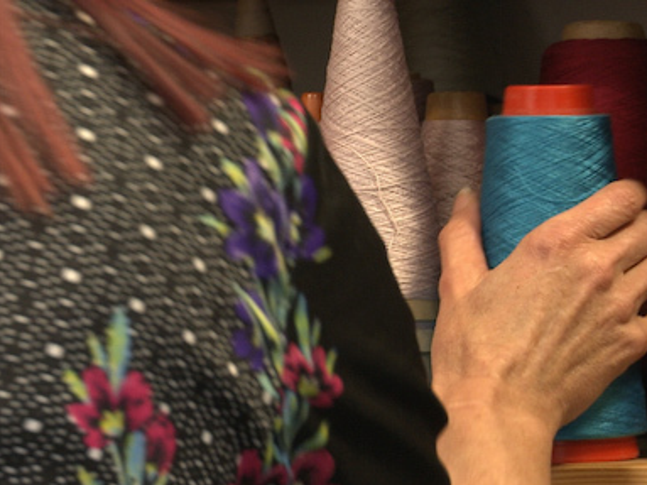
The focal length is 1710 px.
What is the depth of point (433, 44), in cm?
113.9
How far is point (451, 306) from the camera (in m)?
0.919
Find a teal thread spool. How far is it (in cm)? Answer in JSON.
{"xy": [539, 190], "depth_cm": 90.6}
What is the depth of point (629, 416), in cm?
91.7
